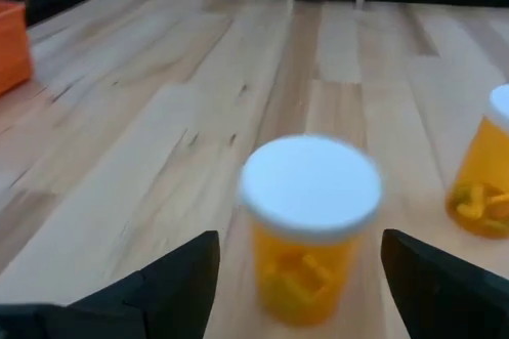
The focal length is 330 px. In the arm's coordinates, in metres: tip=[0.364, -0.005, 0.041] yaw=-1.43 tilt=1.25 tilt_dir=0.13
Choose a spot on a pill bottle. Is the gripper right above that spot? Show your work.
Pill bottle: at (310, 178)
Spot straight below the gripper: (304, 246)
Gap right in the image ≈ 0.000 m
Gap up in the image ≈ 0.009 m
Image right, in the arm's axes = (cos(yaw), sin(yaw)) = (cos(-1.43), sin(-1.43)) = (0.140, -0.990)
Image up, in the arm's axes = (-sin(yaw), cos(yaw)) = (0.990, 0.140)
Move = gap right × image right + gap up × image up = 0.000 × (0.140, -0.990) + 0.009 × (0.990, 0.140) = (0.009, 0.001) m
Target = tip + move = (0.364, -0.005) + (0.009, 0.001) = (0.373, -0.004) m
Distance to move = √(0.009² + 0.001²) = 0.009 m
Lined up (within 0.02 m)? 0.009 < 0.02, so yes
